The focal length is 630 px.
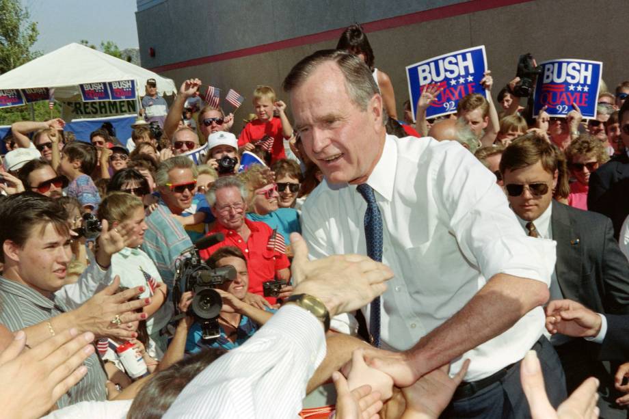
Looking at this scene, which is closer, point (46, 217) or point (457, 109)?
point (46, 217)

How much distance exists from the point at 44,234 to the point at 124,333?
2.43ft

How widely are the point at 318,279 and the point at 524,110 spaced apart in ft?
23.9

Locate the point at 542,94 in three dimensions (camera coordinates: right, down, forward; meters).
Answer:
(2.38, -1.20, 6.55)

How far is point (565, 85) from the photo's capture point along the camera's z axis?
20.7 feet

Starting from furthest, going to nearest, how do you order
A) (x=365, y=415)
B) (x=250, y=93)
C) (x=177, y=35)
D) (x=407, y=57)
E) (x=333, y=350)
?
(x=177, y=35)
(x=250, y=93)
(x=407, y=57)
(x=333, y=350)
(x=365, y=415)

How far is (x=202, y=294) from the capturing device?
345 centimetres

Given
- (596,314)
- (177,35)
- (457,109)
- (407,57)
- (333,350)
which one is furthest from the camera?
(177,35)

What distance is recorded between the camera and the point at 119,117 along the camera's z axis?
13711mm

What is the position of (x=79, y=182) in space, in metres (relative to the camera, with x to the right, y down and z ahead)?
(-2.47, -0.28, 6.60)

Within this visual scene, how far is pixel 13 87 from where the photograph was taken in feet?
45.8

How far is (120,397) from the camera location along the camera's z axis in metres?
2.56

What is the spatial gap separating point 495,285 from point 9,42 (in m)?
32.8

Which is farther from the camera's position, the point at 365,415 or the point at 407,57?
the point at 407,57

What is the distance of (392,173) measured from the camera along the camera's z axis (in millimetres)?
2371

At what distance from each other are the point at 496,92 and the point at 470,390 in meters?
10.5

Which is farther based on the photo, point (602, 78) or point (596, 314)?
point (602, 78)

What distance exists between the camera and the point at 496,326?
6.01 feet

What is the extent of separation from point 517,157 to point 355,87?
1.55m

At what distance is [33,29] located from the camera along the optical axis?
30.5 metres

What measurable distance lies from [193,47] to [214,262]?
19.0m

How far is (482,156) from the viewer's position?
4.88m

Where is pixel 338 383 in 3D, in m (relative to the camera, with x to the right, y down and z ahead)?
(0.06, 0.45, 1.62)
